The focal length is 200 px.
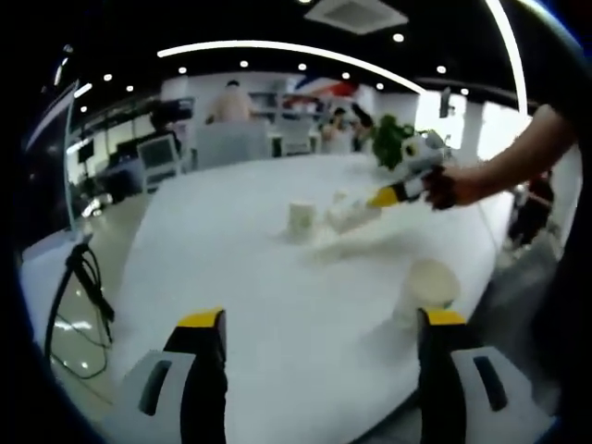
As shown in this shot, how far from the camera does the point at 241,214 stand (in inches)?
20.17

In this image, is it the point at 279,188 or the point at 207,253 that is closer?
the point at 207,253

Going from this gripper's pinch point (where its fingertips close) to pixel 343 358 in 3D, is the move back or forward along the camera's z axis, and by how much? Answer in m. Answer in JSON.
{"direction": "forward", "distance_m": 0.079}

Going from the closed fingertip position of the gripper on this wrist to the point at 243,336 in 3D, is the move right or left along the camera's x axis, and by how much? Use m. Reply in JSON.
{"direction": "left", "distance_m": 0.094}

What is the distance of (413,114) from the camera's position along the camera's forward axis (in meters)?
4.620

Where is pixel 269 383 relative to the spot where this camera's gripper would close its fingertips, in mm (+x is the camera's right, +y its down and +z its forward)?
(-51, 128, 45)

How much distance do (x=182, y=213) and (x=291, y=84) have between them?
530.1 centimetres

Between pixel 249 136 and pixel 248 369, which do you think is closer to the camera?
pixel 248 369

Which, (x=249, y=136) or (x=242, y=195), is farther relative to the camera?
(x=249, y=136)

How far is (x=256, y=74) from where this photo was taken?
3.709 metres

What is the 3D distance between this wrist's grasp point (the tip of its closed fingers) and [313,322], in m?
0.150

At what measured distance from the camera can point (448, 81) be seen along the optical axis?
2.979 meters

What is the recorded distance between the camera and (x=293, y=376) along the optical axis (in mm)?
179

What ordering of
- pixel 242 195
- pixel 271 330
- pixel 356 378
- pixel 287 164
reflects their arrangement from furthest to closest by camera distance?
pixel 287 164 → pixel 242 195 → pixel 271 330 → pixel 356 378

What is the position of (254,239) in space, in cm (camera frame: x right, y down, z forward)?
(-13.4, 2.5, 41.6)

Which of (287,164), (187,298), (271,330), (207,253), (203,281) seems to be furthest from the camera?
(287,164)

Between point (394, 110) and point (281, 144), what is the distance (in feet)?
14.769

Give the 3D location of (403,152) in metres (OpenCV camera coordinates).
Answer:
(0.168, -0.145, 0.334)

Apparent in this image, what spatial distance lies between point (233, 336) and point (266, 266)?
14.8cm

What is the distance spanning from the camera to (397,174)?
85.6 centimetres

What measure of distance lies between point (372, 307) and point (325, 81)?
237.60 inches

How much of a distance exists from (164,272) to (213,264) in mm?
112

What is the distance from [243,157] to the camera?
1.090 metres

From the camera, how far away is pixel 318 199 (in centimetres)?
61.7

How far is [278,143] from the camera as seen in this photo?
272.2 cm

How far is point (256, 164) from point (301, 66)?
5.005 metres

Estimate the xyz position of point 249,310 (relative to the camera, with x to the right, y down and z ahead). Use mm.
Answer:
(-99, 121, 260)
